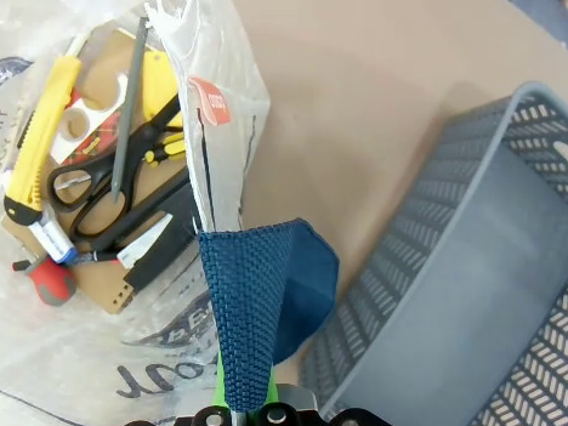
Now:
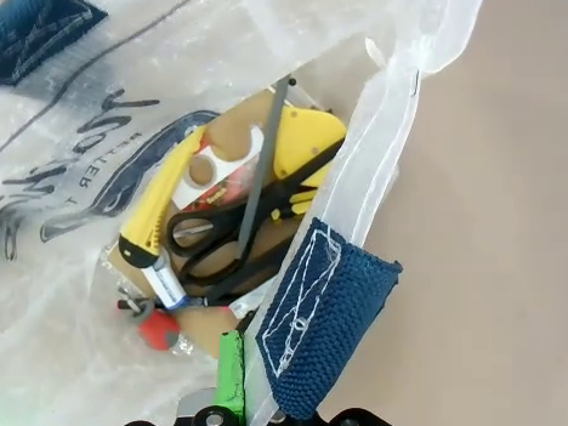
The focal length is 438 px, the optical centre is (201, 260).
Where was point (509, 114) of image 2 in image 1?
[417, 102]
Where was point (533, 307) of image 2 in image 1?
[426, 303]
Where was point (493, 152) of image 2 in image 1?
[394, 137]
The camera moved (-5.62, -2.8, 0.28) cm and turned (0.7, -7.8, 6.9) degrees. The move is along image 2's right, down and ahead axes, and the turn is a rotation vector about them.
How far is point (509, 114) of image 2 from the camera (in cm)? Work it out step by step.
In image 1: (417, 102)
Lens distortion: too large to triangulate
Estimated depth ≈ 29.3 cm
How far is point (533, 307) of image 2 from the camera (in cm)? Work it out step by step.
In image 1: (426, 303)
Lens distortion: too large to triangulate
Estimated depth ≈ 32.3 cm
